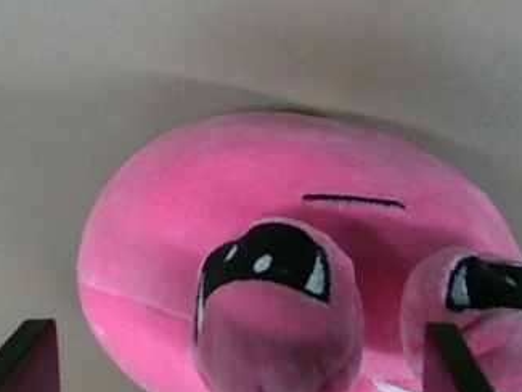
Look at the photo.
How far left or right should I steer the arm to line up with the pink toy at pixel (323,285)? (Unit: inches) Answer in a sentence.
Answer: The left/right displacement of the pink toy at pixel (323,285) relative to the tool tip is 0.9 in right.
